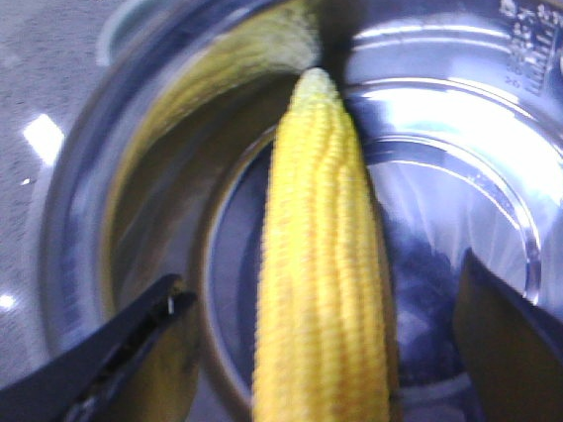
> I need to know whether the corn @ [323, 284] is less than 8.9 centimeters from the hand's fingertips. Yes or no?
yes
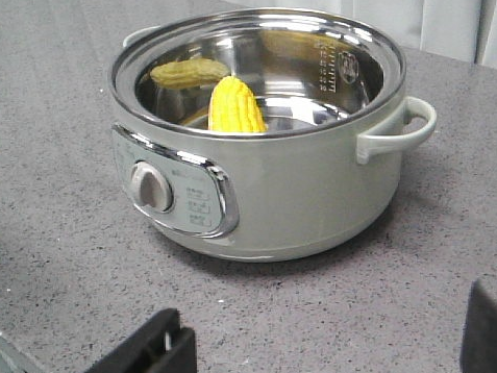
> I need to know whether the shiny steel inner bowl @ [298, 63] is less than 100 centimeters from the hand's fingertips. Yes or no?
yes
